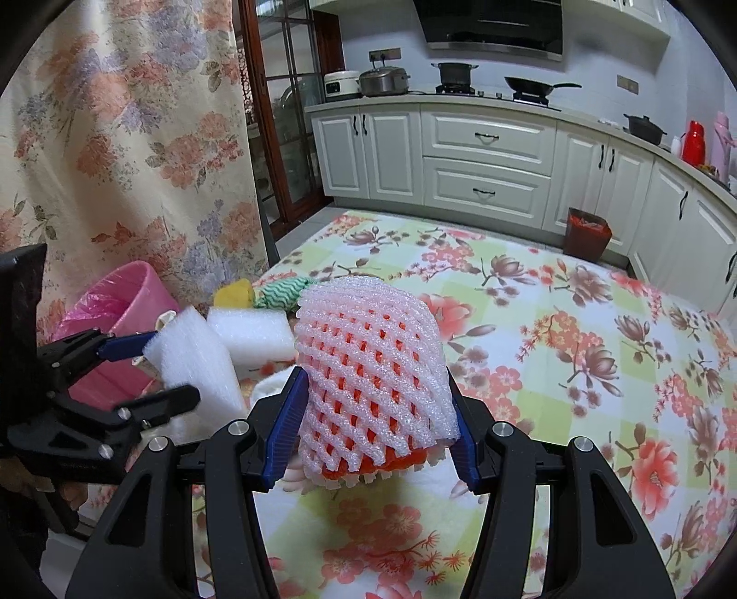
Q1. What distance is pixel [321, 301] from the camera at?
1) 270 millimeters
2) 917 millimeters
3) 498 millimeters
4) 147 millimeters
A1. 4) 147 millimeters

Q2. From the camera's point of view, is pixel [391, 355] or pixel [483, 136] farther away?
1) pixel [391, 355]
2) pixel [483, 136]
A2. 2) pixel [483, 136]

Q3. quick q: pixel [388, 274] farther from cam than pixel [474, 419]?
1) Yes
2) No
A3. 1) Yes

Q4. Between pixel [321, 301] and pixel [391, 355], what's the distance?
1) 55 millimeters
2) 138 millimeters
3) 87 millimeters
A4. 1) 55 millimeters

